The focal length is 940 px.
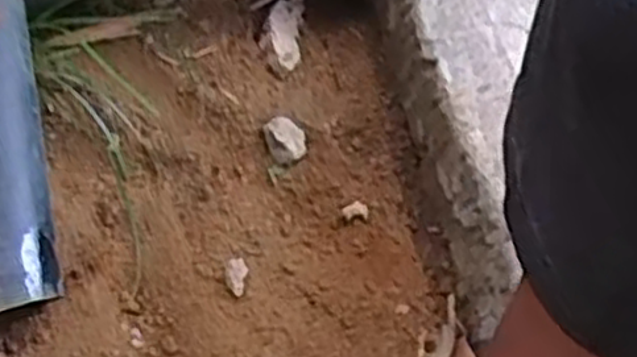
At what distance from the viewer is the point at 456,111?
24.48 inches

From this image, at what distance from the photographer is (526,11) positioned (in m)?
0.677

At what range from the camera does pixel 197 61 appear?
0.684 m

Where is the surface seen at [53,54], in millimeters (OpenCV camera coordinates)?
(-188, -88, 655)

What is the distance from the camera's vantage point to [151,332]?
60.1cm

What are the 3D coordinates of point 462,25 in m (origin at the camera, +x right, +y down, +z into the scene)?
(0.098, -0.105, 0.660)

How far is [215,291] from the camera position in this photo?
0.617 metres

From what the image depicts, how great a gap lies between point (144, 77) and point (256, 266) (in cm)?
16.3

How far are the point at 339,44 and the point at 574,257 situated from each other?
0.443m

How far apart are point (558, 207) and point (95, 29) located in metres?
0.446

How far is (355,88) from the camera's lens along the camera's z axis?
692mm

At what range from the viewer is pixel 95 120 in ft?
2.103

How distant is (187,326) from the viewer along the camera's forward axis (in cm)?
60.3

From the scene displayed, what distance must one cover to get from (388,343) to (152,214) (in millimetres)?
180

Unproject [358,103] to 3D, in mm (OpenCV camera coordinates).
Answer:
(28, -54, 688)

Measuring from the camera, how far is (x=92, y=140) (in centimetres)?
63.9

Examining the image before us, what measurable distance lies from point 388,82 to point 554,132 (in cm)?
42.1
